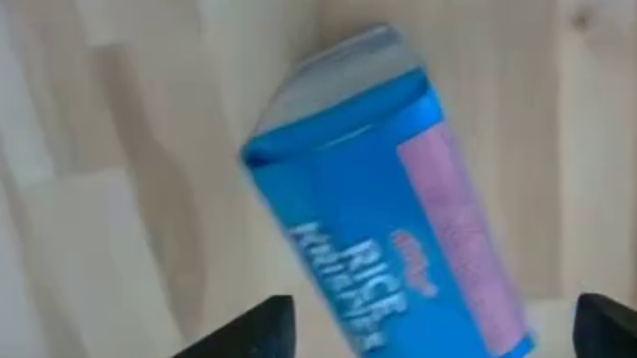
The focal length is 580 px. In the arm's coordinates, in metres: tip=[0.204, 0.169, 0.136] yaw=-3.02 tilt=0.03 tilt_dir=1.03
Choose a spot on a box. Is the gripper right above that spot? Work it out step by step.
Box: at (389, 249)
Spot straight below the gripper: (445, 283)
Offset right in the image ≈ -0.012 m
Offset up in the image ≈ 0.009 m
Image right, in the arm's axes = (cos(yaw), sin(yaw)) = (cos(-3.02), sin(-3.02)) = (-0.993, -0.121)
Image up, in the arm's axes = (-sin(yaw), cos(yaw)) = (0.121, -0.993)
Move = offset right × image right + offset up × image up = -0.012 × (-0.993, -0.121) + 0.009 × (0.121, -0.993) = (0.013, -0.007) m
Target = tip + move = (0.204, 0.169) + (0.013, -0.007) = (0.217, 0.162) m
Distance to move = √(0.013² + (-0.007)²) = 0.015 m
Lined up (within 0.02 m)? 0.015 < 0.02, so yes
